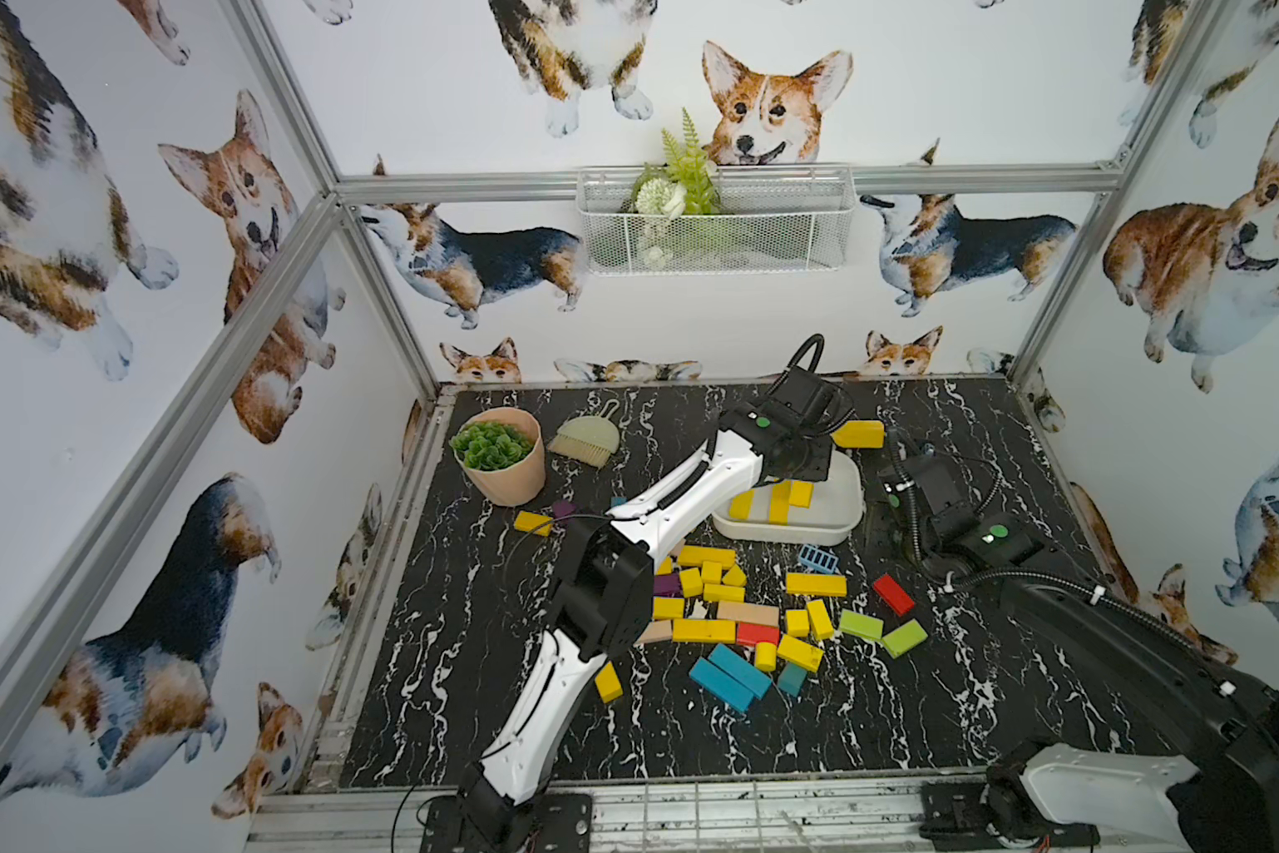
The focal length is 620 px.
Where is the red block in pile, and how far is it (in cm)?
(750, 633), 90.0 cm
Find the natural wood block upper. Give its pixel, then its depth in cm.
(754, 614), 92.3 cm
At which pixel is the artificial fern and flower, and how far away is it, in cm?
(684, 182), 83.4 cm
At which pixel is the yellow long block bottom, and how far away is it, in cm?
(683, 630), 91.0 cm
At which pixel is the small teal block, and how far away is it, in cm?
(792, 678), 87.0 cm
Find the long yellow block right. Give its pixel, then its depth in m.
(797, 584), 0.954 m
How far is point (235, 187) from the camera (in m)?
0.76
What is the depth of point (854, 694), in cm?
85.4
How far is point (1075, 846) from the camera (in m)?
0.73
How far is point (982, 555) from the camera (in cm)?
56.2
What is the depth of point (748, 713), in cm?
84.3
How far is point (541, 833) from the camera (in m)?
0.75
